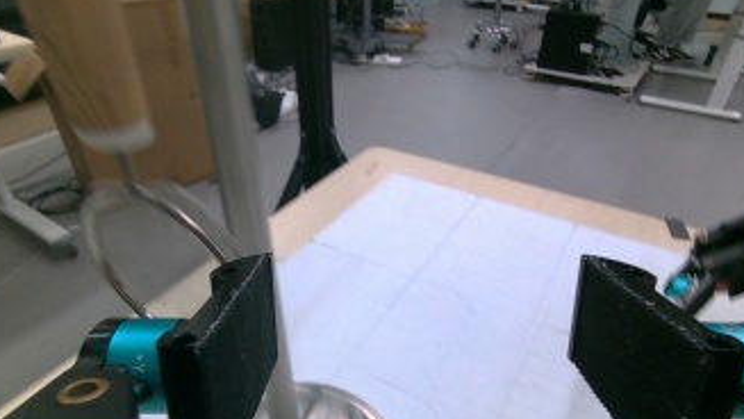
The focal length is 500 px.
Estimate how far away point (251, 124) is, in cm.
17.7
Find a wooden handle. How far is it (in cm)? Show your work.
Location: (73, 19)
Opposite edges: (51, 80), (129, 49)
Apparent size = √((129 - 51)² + (80 - 49)²) = 84 px
Physical size ≈ 2.1 cm
Distance = focal length × physical size / apparent size = 500 × 2.1 / 84 = 12.5 cm
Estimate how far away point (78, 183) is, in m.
1.915
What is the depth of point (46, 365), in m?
1.196
